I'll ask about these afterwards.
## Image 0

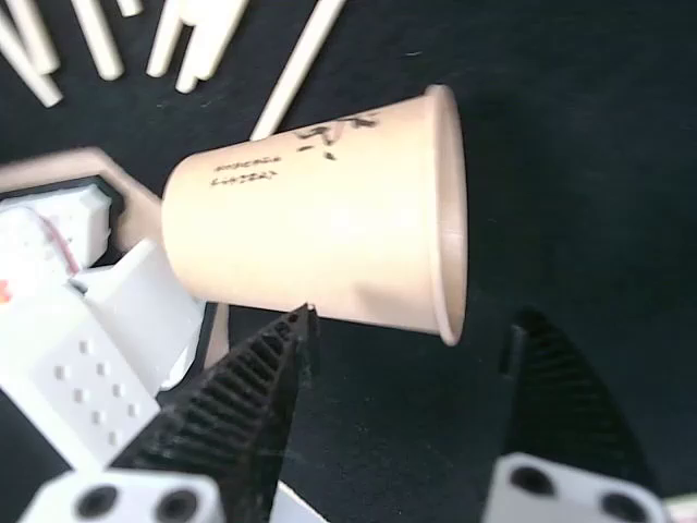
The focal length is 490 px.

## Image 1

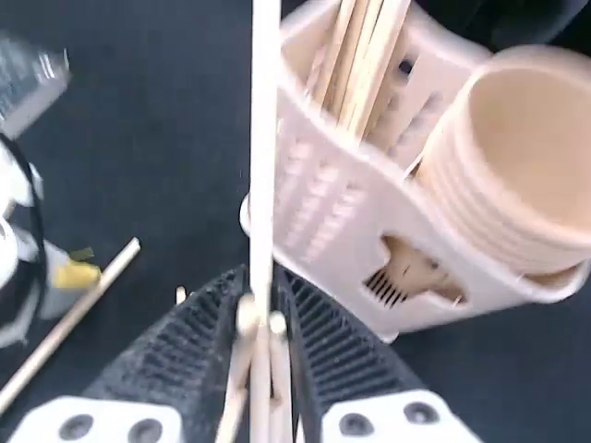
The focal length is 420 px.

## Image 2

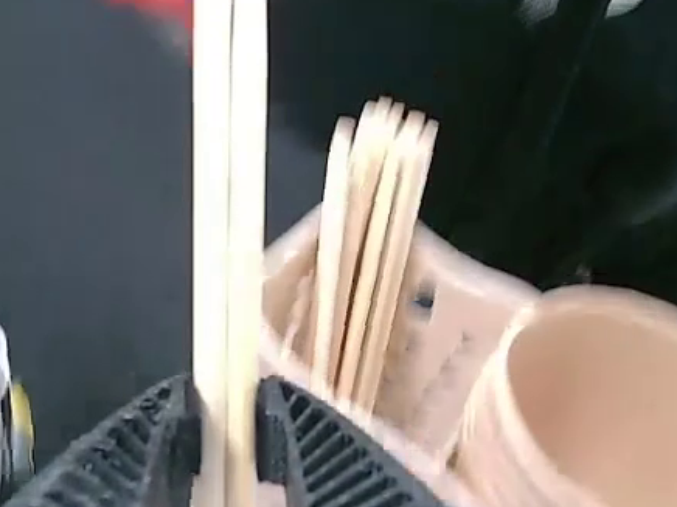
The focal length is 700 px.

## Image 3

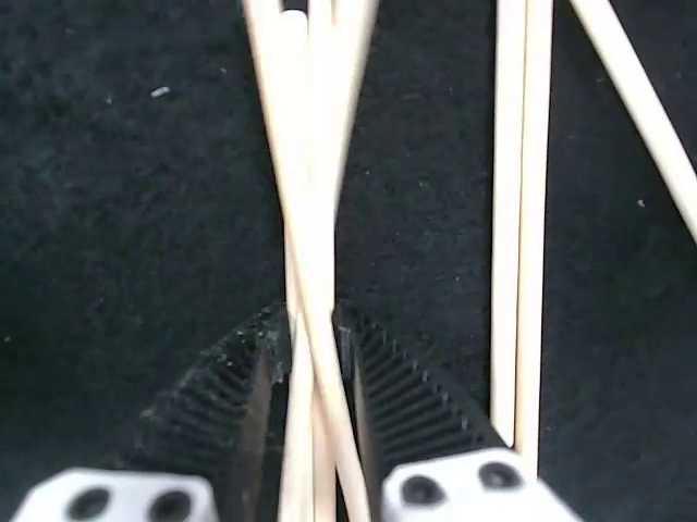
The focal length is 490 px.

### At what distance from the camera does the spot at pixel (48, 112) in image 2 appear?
0.452 meters

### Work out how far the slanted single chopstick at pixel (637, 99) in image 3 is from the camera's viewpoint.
0.115 meters

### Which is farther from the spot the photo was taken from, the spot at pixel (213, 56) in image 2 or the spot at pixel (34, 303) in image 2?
the spot at pixel (34, 303) in image 2

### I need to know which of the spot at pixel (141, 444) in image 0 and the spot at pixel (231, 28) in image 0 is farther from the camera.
the spot at pixel (231, 28) in image 0

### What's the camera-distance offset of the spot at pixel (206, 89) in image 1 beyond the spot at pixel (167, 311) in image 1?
0.065 meters

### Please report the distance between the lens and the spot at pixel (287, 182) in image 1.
0.206 meters

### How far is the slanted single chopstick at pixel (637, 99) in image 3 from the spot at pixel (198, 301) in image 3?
0.113 meters

